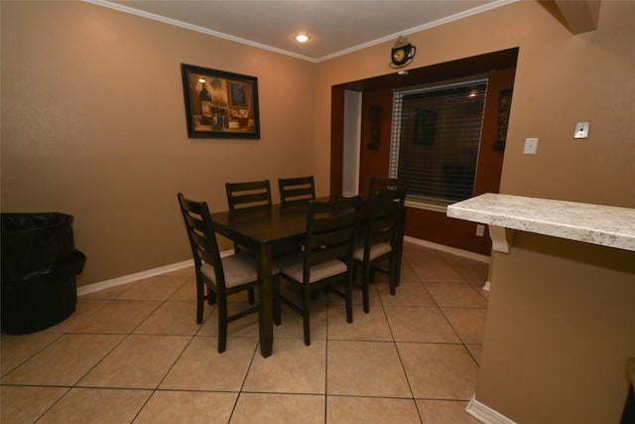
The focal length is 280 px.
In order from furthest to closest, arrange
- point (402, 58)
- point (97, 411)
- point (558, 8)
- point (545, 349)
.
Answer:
1. point (402, 58)
2. point (558, 8)
3. point (97, 411)
4. point (545, 349)

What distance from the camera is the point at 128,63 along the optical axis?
7.73ft

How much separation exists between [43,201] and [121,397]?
5.57 feet

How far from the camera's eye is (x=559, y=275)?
107cm

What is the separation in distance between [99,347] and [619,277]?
2.65 meters

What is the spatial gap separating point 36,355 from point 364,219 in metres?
2.30

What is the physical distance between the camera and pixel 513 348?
1202mm

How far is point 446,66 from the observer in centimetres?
255

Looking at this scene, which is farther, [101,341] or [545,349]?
[101,341]

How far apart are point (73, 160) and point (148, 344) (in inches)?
62.5

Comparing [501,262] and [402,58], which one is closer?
[501,262]

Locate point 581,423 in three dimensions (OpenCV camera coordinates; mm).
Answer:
(1037, 829, 1088)

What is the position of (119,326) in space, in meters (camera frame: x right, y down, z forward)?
(-1.43, 0.82, 2.00)

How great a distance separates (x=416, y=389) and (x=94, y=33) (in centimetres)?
336

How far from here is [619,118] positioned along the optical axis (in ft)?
5.60

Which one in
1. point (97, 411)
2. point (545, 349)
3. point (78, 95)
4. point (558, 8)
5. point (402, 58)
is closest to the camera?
point (545, 349)

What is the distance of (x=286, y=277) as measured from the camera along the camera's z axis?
1.90 metres

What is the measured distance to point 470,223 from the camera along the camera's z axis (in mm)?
3217

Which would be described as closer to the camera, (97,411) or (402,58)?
(97,411)

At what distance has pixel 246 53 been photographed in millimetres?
3002

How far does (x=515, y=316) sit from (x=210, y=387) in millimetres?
1541

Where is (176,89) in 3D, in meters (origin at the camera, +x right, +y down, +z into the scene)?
(-1.34, -1.15, 2.62)

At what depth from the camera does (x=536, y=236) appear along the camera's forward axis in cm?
109
